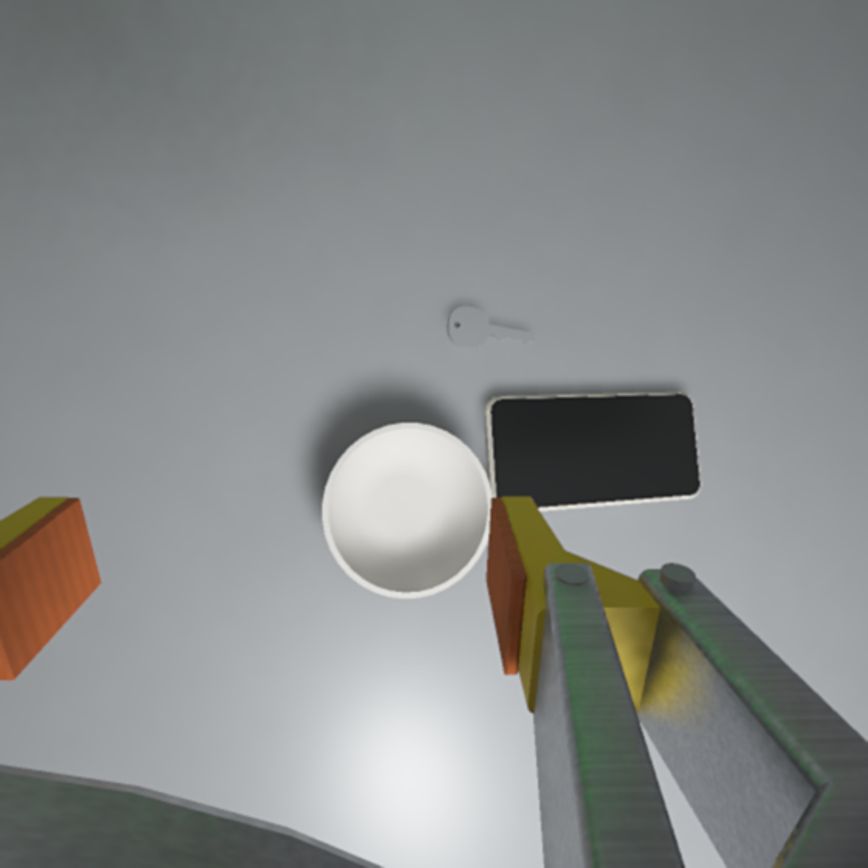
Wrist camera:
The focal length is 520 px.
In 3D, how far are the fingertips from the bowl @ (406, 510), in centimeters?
20.6 centimeters
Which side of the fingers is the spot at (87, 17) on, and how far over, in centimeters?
15.7 centimeters to the left
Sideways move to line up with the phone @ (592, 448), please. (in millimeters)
135 millimeters to the right
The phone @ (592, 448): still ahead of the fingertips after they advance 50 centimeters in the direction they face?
no
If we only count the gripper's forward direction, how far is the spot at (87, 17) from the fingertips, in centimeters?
27.2 centimeters
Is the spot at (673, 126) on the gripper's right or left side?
right
